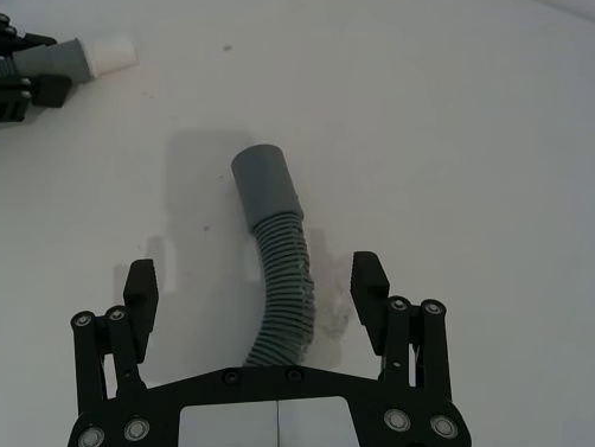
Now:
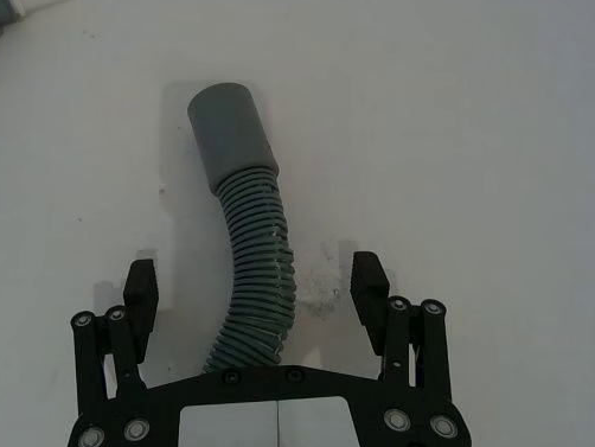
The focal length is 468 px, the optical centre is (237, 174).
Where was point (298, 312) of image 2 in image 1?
[317, 332]
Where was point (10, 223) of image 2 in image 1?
[80, 248]
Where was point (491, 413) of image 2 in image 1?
[472, 427]
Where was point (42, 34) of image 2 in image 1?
[110, 93]
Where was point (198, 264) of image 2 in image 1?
[234, 290]
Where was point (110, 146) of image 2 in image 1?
[165, 189]
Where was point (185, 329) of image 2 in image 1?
[222, 343]
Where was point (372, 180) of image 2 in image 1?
[379, 228]
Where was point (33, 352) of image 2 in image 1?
hidden
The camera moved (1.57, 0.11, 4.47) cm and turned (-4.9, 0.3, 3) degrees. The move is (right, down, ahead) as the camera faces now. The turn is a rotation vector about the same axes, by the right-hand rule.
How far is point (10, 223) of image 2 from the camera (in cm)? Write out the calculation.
Match in image 1: (80, 248)
Lens distortion: small
With the camera's turn undone = (80, 248) rotated by (4.9, -0.3, -3) degrees = (82, 216)
Parallax in x = 82 - 10 = 72 px
Pixels from centre = 82 - 237 = -155 px
Depth = (focal length * move right - pixels from centre * move ahead) / parallax = (468 * 1.57 - (-155) * 4.47) / 72 = (734.76 - (-692.85)) / 72 = 1427.61 / 72 = 19.8 cm
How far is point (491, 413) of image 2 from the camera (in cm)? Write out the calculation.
Match in image 1: (472, 427)
Lens distortion: small
With the camera's turn undone = (472, 427) rotated by (4.9, -0.3, -3) degrees = (471, 365)
Parallax in y = 365 - 413 = -48 px
Pixels from centre = 365 - 174 = 191 px
Depth = (focal length * move down - pixels from centre * move ahead) / parallax = (468 * 0.11 - 191 * 4.47) / (-48) = (51.48 - 853.77) / (-48) = -802.29 / (-48) = 16.7 cm
